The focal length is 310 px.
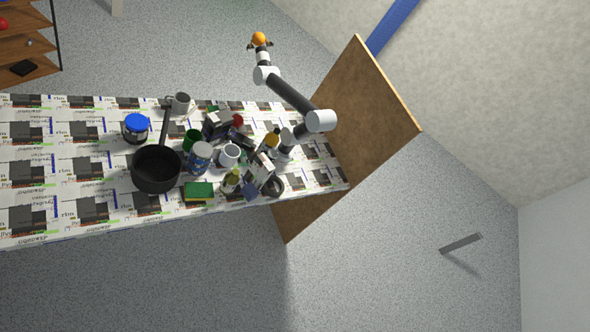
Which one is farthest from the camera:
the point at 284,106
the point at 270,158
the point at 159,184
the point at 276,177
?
the point at 284,106

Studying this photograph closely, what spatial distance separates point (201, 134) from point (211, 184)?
0.22 meters

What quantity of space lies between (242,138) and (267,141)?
0.14 metres

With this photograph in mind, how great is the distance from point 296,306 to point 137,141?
149.1cm

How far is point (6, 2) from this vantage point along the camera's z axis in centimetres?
166.5

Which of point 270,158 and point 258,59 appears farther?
point 258,59

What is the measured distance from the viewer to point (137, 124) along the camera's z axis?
115.2cm

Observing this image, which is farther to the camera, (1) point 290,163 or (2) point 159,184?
(1) point 290,163

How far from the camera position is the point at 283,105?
176.2 cm

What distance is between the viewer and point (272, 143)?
137.1cm

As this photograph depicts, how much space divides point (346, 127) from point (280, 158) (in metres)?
0.41

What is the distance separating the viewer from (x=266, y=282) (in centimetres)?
205.3

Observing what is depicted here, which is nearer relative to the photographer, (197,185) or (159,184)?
(159,184)

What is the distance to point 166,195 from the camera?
1.16 metres

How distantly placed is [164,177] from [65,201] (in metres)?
0.32

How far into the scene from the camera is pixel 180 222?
2.01m

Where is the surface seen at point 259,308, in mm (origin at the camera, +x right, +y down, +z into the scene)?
(-228, 908, 1942)

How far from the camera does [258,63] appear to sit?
4.785 ft

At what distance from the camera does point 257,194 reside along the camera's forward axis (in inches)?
51.18

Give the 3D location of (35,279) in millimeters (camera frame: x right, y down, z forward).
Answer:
(-1305, 572, 1537)

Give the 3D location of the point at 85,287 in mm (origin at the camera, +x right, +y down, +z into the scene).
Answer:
(-1105, 640, 1608)

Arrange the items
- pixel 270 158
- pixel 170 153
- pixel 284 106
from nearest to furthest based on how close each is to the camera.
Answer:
1. pixel 170 153
2. pixel 270 158
3. pixel 284 106

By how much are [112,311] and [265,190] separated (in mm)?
1081
